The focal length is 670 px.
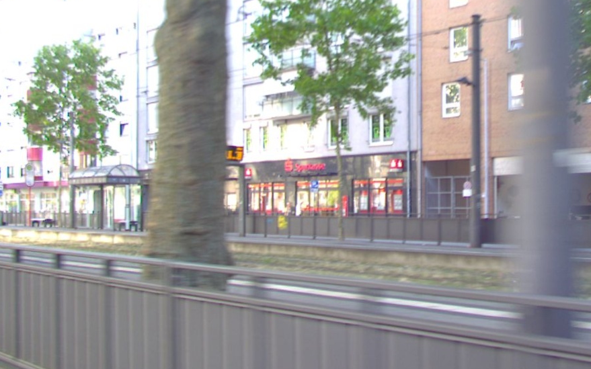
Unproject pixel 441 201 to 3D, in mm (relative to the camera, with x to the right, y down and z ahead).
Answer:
(8061, 915, 36223)

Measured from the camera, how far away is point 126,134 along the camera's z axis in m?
60.1

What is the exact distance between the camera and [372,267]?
658 inches

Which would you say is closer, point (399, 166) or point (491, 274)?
point (491, 274)

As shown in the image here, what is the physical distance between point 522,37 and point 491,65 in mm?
31624

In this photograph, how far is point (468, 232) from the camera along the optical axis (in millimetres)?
19434

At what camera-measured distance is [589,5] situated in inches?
85.3

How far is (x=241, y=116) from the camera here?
46473 mm

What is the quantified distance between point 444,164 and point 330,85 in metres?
17.1

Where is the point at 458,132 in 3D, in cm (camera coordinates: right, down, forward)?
(833, -256, 3328)

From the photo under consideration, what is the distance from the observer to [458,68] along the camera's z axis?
3339 centimetres

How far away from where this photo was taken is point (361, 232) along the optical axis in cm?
2275

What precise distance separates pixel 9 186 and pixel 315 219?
182 ft

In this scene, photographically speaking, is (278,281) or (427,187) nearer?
(278,281)

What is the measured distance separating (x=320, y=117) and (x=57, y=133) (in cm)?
2016

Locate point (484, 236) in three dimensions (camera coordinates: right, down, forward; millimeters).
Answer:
(5493, 1466, 18929)

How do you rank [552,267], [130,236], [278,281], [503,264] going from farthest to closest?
[130,236], [503,264], [552,267], [278,281]

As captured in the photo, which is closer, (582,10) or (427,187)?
(582,10)

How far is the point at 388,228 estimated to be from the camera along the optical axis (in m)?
21.8

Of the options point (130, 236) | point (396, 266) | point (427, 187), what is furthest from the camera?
point (427, 187)

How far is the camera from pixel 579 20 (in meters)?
2.18

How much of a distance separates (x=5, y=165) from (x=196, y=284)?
248 ft

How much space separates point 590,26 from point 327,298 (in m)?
6.56
